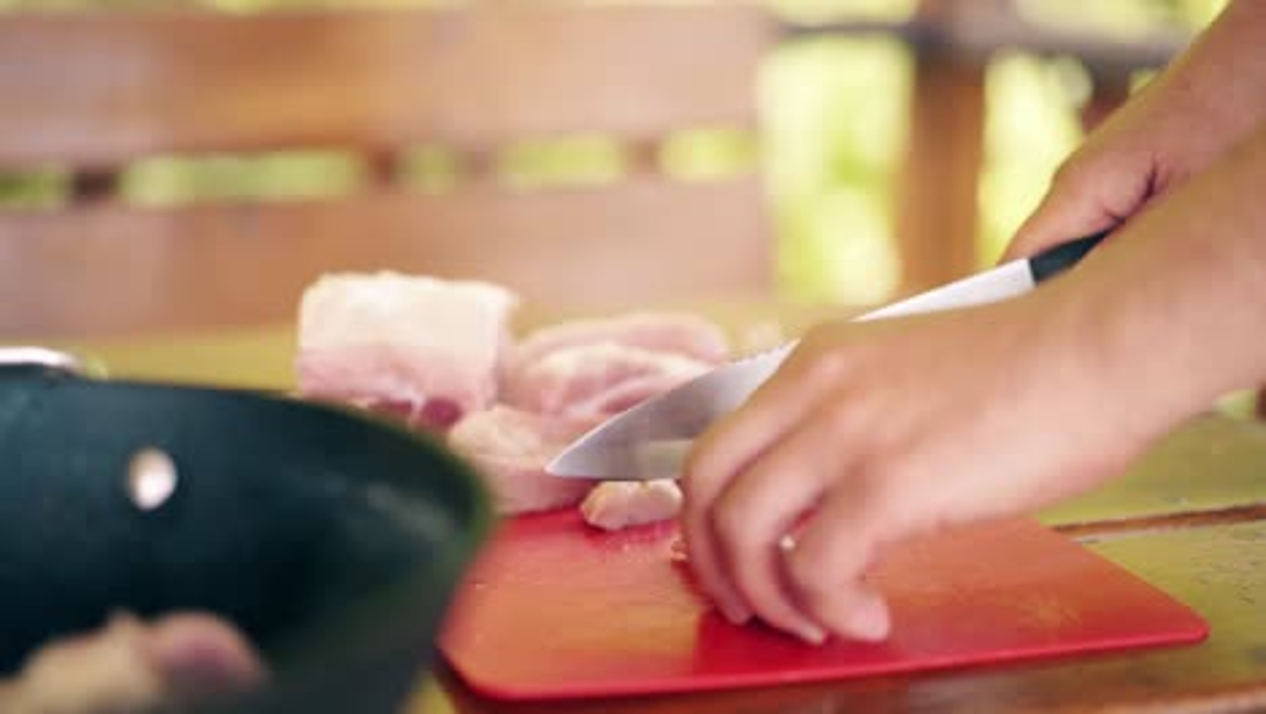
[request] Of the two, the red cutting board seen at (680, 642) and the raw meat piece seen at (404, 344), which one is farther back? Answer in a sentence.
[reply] Of the red cutting board seen at (680, 642) and the raw meat piece seen at (404, 344), the more distant from the viewpoint is the raw meat piece.
